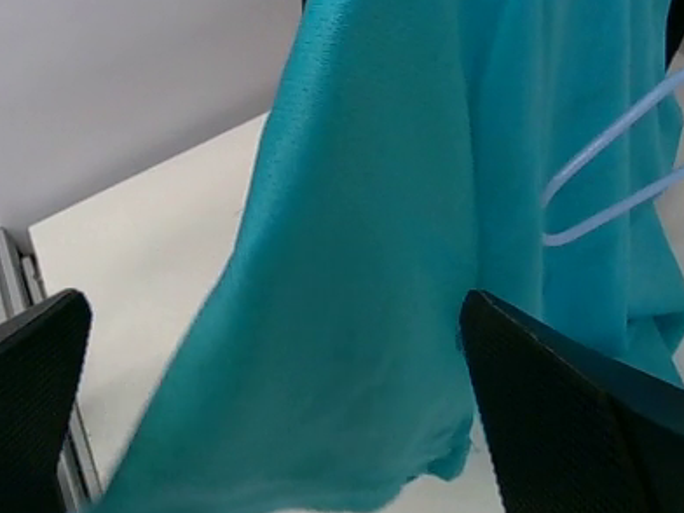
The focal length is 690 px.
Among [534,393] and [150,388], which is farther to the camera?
[150,388]

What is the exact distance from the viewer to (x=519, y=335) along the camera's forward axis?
0.121 metres

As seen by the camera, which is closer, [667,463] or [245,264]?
[667,463]

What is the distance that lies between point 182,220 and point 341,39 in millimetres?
609

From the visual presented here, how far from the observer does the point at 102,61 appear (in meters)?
0.664

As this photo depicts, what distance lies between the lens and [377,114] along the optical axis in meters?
0.127

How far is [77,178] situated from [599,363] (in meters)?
0.722

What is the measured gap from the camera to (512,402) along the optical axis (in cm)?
12.3

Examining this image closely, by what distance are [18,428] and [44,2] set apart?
23.37 inches

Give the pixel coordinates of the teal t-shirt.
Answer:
[449, 201]

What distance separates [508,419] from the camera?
125 mm

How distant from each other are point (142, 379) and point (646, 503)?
554 millimetres

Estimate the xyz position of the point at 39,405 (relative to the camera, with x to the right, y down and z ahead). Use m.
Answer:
(-0.054, 0.027, 0.118)

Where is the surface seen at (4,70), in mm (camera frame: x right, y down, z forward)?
(-322, -177, 616)

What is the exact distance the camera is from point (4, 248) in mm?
711

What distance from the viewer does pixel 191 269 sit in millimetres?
658

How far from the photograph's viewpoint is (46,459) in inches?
4.86

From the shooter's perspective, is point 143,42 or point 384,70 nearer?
point 384,70
